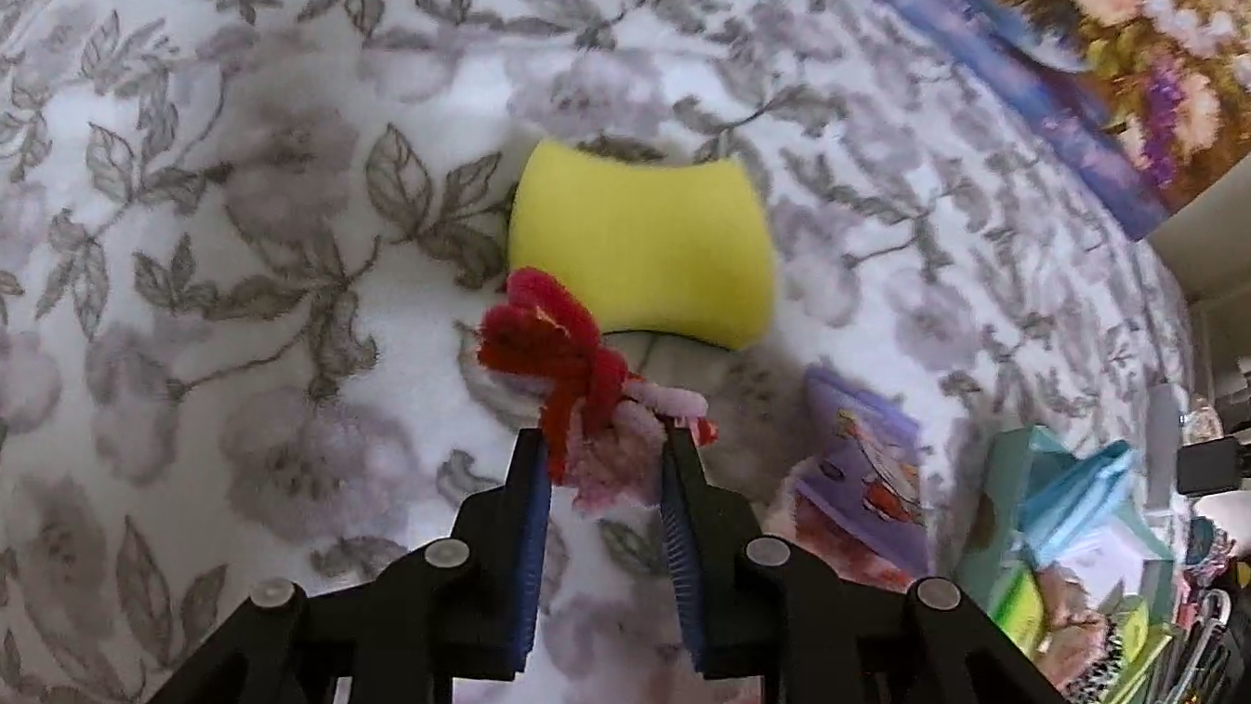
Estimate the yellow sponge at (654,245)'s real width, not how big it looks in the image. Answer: 5.9cm or so.
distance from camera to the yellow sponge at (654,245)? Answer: Roughly 19.6cm.
